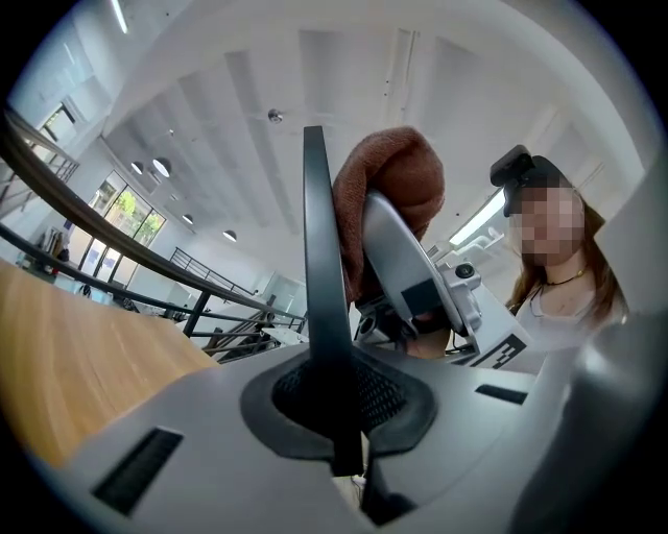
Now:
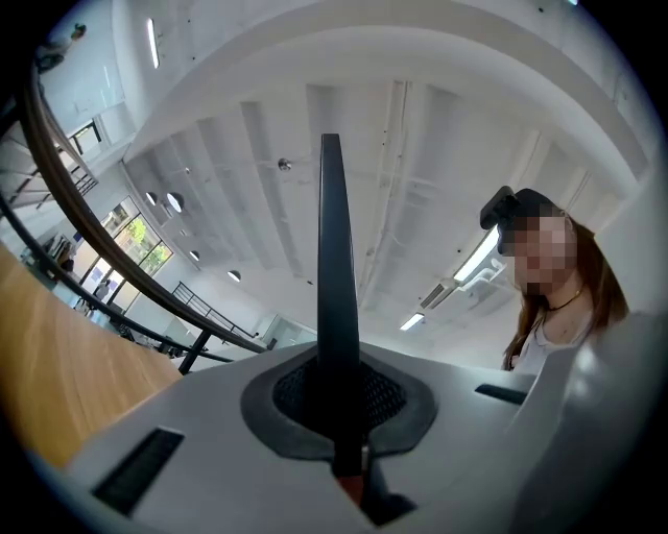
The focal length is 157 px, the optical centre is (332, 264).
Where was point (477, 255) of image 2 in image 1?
[476, 220]
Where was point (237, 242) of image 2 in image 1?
[230, 201]
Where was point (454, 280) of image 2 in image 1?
[450, 243]
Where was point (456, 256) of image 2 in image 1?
[455, 218]
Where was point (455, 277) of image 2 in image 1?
[451, 241]
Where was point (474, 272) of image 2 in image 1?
[470, 238]
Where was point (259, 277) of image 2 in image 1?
[255, 236]
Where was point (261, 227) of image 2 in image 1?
[254, 184]
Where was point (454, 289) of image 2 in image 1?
[448, 252]
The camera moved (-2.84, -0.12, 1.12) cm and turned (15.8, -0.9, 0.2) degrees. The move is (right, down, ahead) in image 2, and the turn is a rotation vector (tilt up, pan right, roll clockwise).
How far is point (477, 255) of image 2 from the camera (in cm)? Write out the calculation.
In image 1: (476, 220)
Lens distortion: too large to triangulate
Depth ≈ 168.8 cm
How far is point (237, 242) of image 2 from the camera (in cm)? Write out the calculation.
In image 1: (230, 201)
Lens distortion: too large to triangulate
Depth ≈ 542.6 cm
